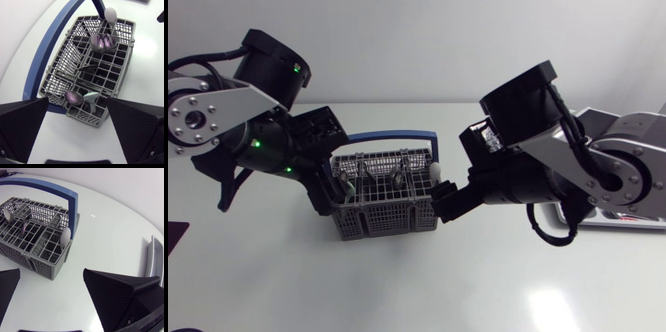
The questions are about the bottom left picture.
Taking point (92, 316) as the closer one, how much farther is the table at (111, 227)?
[A] 25.8 in [B] 4.0 in [C] 7.5 in [D] 13.9 in

[C] 7.5 in

Taking point (99, 312) as the closer one, how much farther is point (72, 235)?
[A] 8.1 in [B] 4.0 in

[B] 4.0 in

Taking point (37, 293) as the closer one, how much farther is point (37, 196)?
[A] 11.7 in [B] 8.0 in [C] 5.5 in

[B] 8.0 in

Which object has the greater depth, point (60, 201) or point (75, 328)?
[A] point (75, 328) [B] point (60, 201)

[B] point (60, 201)

What is the true 3D distance from point (37, 293) to the table at (111, 227)?
[A] 26.9 in [B] 14.6 in [C] 7.9 in [D] 49.6 in

[B] 14.6 in

Distance between point (92, 316) and point (37, 196) please
[A] 21.9 in [B] 40.9 in

[A] 21.9 in

